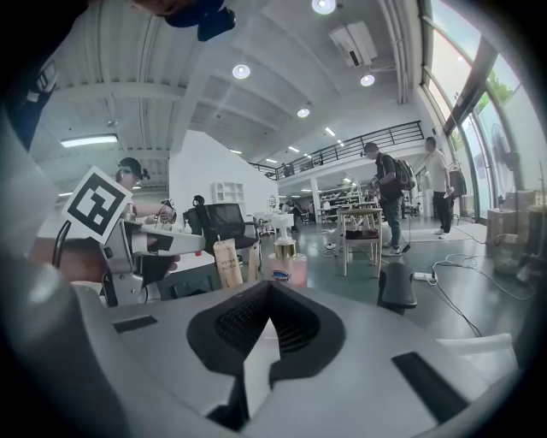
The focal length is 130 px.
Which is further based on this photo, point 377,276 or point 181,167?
point 181,167

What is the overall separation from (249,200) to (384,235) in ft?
12.951

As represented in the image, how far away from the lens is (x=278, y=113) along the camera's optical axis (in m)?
5.452

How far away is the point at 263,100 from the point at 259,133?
2.217m

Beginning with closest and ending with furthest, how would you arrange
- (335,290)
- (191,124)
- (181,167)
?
(335,290) < (181,167) < (191,124)

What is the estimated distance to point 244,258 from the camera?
215.9cm

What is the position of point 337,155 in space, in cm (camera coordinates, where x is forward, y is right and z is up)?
(519.5, 290.9, 278.9)

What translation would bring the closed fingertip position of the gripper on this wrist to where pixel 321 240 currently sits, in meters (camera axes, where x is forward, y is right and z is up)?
(2.708, 1.116, -0.505)

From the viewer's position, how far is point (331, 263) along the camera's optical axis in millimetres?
1567

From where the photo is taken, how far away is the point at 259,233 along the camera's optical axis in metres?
4.531

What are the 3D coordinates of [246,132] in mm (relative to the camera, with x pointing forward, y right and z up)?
(6428, -1507, 4753)

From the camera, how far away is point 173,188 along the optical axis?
233.7 centimetres

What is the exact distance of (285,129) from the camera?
6.364 metres

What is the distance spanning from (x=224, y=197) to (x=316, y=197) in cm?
406.9

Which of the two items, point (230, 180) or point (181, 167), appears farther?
point (230, 180)

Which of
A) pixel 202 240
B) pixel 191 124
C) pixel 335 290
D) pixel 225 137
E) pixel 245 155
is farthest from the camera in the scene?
pixel 245 155

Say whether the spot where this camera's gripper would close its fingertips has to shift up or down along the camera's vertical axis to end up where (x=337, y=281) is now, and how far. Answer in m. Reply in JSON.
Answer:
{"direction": "down", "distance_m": 0.603}

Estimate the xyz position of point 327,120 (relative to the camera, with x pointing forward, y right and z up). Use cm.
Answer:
(491.1, 253.4, 448.3)

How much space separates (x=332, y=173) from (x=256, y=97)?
465.9 cm

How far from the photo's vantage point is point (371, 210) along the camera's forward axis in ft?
3.126

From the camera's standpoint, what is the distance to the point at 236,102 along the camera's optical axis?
433.3cm

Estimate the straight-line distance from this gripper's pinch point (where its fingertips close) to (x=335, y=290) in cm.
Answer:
123.0

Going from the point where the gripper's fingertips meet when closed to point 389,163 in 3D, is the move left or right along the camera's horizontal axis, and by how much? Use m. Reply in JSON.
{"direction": "right", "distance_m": 1.486}

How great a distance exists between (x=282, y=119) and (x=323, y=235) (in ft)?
20.836

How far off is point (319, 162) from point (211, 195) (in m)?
5.267

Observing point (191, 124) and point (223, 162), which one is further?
point (191, 124)

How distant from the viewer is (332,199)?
538.2 centimetres
